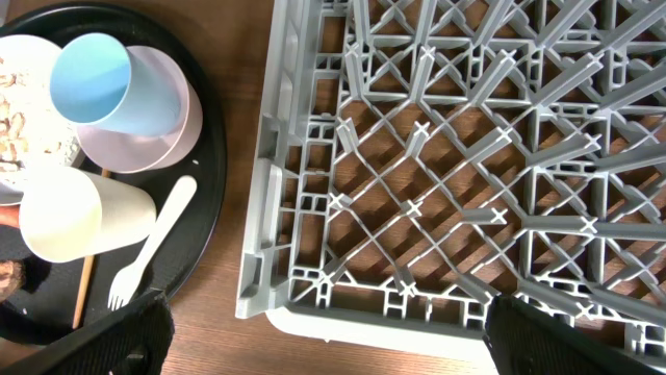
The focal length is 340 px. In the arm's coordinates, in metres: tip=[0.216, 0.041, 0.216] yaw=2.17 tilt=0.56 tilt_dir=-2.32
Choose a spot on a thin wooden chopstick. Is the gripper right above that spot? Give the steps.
Thin wooden chopstick: pixel (86, 275)
Going straight down, the gripper lands at: (363, 253)
Offset right in the image ≈ -0.288 m
Offset up in the image ≈ -0.030 m
Image right, in the arm's axes = (cos(yaw), sin(yaw)) = (cos(2.17), sin(2.17)) = (-0.564, 0.826)
Image up, in the arm's axes = (-sin(yaw), cos(yaw)) = (-0.826, -0.564)
Move = offset right × image right + offset up × image up = -0.288 × (-0.564, 0.826) + (-0.030) × (-0.826, -0.564) = (0.187, -0.221) m
Goal = tip + move = (0.216, 0.041) + (0.187, -0.221) = (0.403, -0.180) m
Length of the move = √(0.187² + (-0.221)²) = 0.289 m
Lined up (within 0.02 m)? 0.289 ≥ 0.02, so no
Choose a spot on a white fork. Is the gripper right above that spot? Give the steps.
White fork: pixel (128, 276)
Going straight down, the gripper lands at: (363, 253)
Offset right in the image ≈ -0.237 m
Offset up in the image ≈ -0.028 m
Image right, in the arm's axes = (cos(yaw), sin(yaw)) = (cos(2.17), sin(2.17)) = (-0.564, 0.826)
Image up, in the arm's axes = (-sin(yaw), cos(yaw)) = (-0.826, -0.564)
Move = offset right × image right + offset up × image up = -0.237 × (-0.564, 0.826) + (-0.028) × (-0.826, -0.564) = (0.157, -0.180) m
Goal = tip + move = (0.216, 0.041) + (0.157, -0.180) = (0.373, -0.139) m
Length of the move = √(0.157² + (-0.180)²) = 0.239 m
Lined up (within 0.02 m)? 0.239 ≥ 0.02, so no
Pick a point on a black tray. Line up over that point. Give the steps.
Black tray: pixel (37, 324)
Going straight down, the gripper lands at: (363, 253)
Offset right in the image ≈ -0.345 m
Offset up in the image ≈ -0.083 m
Image right, in the arm's axes = (cos(yaw), sin(yaw)) = (cos(2.17), sin(2.17)) = (-0.564, 0.826)
Image up, in the arm's axes = (-sin(yaw), cos(yaw)) = (-0.826, -0.564)
Move = offset right × image right + offset up × image up = -0.345 × (-0.564, 0.826) + (-0.083) × (-0.826, -0.564) = (0.263, -0.238) m
Goal = tip + move = (0.216, 0.041) + (0.263, -0.238) = (0.479, -0.197) m
Length of the move = √(0.263² + (-0.238)²) = 0.355 m
Lined up to begin with (within 0.02 m)? 0.355 ≥ 0.02, so no
